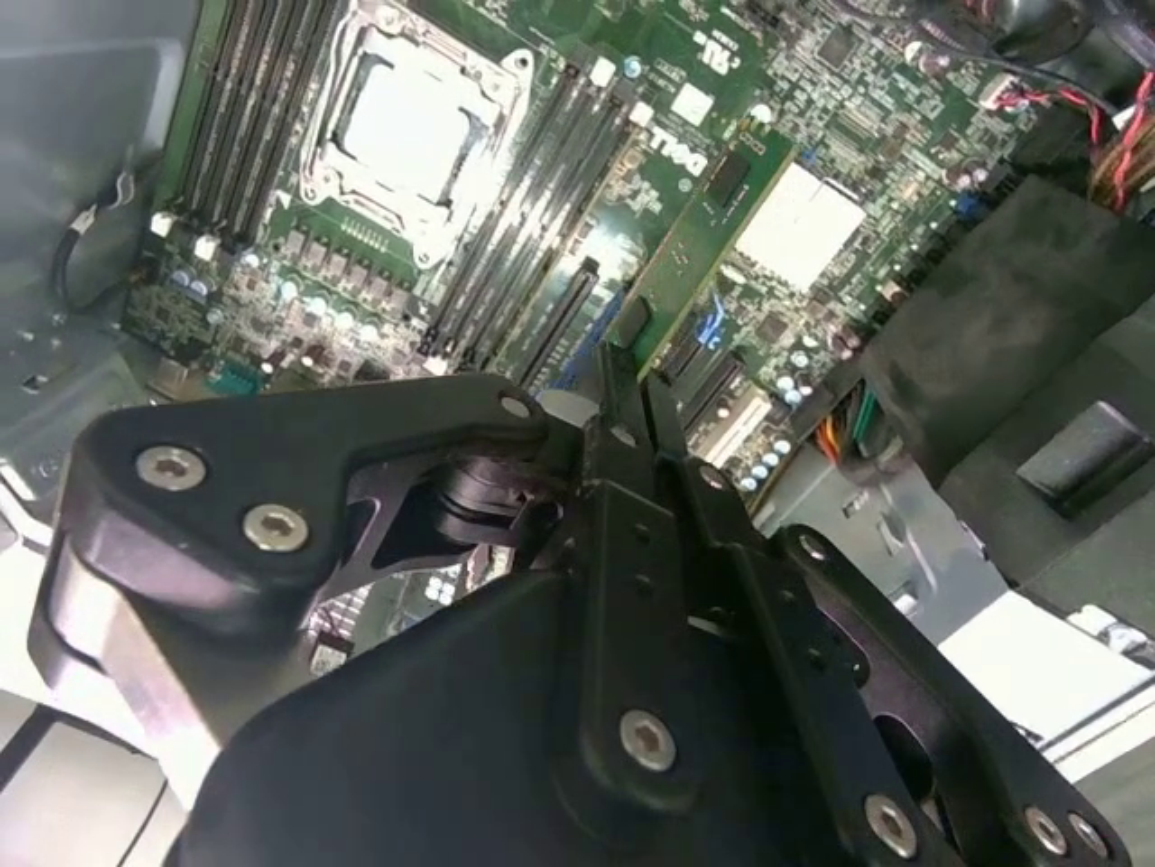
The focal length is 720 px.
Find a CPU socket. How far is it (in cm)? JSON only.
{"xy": [419, 116], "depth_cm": 29.0}
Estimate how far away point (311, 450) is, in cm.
8.3
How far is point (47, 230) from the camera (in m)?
0.268
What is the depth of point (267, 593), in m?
0.066
